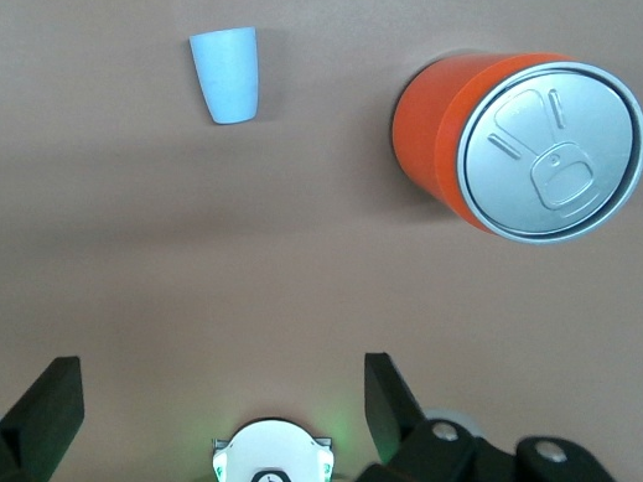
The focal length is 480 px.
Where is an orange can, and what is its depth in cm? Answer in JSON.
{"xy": [527, 141], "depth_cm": 41.8}
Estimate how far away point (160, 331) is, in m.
0.710
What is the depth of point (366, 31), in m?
0.591
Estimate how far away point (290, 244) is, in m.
0.667
